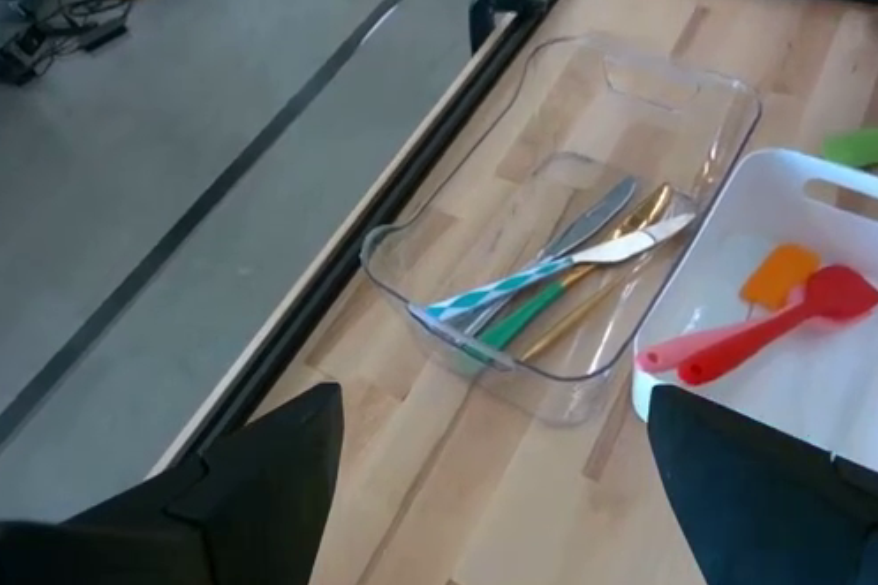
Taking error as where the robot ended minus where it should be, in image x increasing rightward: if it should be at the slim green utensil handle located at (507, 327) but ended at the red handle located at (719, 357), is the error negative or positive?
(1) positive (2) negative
1
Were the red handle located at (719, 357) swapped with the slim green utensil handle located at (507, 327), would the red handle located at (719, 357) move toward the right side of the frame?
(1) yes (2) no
2
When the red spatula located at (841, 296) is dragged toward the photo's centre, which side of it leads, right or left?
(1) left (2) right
1
